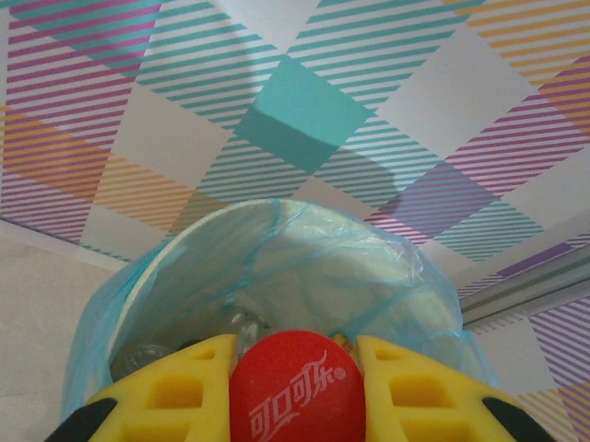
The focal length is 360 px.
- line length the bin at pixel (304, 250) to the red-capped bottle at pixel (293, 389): 8.5 in
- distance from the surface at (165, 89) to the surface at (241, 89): 2.4 in
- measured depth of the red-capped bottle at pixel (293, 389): 2.8 in
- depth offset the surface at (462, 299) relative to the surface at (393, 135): 8.5 in
